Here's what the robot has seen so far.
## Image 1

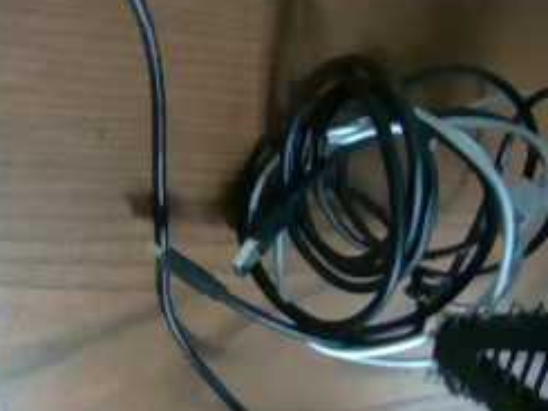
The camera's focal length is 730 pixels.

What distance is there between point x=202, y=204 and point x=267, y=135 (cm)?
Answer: 4.0 centimeters
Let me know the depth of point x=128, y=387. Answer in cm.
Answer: 29.4 centimeters
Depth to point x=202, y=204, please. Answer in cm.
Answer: 29.3 centimeters
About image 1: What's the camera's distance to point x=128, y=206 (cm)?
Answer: 27.1 centimeters
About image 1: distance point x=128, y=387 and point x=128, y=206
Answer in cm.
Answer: 7.9 centimeters
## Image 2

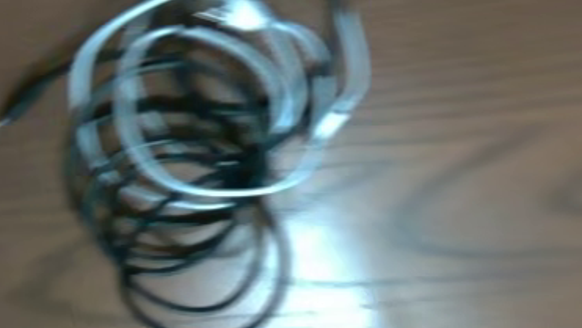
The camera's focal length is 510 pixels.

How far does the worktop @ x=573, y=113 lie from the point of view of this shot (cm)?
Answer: 26.9 centimeters
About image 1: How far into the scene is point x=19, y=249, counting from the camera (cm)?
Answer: 24.7 centimeters
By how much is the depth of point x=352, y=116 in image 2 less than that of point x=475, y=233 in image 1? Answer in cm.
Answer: 10.1 centimeters
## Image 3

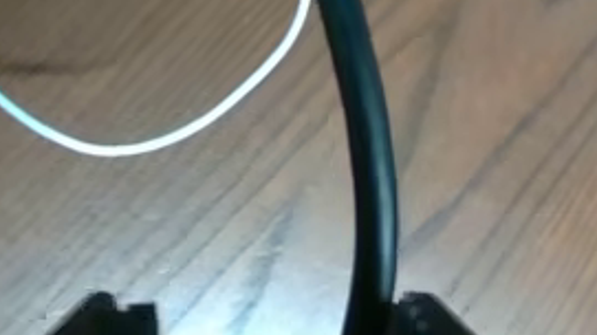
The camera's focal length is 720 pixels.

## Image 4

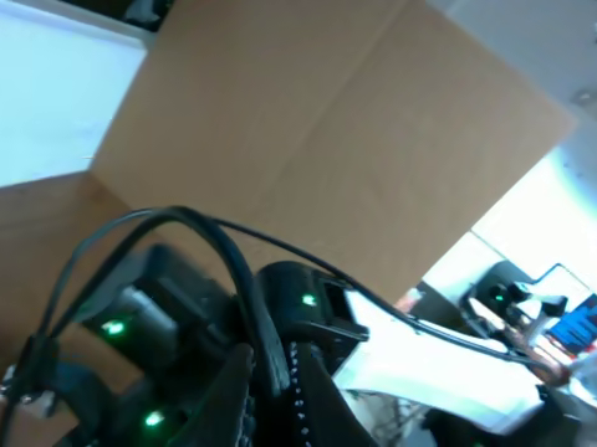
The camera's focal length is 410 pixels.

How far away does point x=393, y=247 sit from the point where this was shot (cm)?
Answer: 92.8 centimeters
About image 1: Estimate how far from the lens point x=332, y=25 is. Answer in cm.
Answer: 31.1 centimeters
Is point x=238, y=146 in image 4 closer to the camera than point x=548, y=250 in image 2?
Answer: no
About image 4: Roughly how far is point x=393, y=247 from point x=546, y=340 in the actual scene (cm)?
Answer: 216.0 centimeters
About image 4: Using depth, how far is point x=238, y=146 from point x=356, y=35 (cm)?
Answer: 34.2 centimeters
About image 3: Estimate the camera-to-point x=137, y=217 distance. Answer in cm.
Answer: 25.5 centimeters
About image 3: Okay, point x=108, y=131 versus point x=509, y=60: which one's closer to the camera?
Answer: point x=108, y=131
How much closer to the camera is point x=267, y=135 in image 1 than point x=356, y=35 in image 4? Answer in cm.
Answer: 51.0 centimeters
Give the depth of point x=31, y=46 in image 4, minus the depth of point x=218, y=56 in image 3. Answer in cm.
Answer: 36.6 centimeters
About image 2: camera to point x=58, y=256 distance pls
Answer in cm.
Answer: 28.5 centimeters
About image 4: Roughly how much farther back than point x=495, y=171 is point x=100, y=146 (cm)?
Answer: 15.1 centimeters
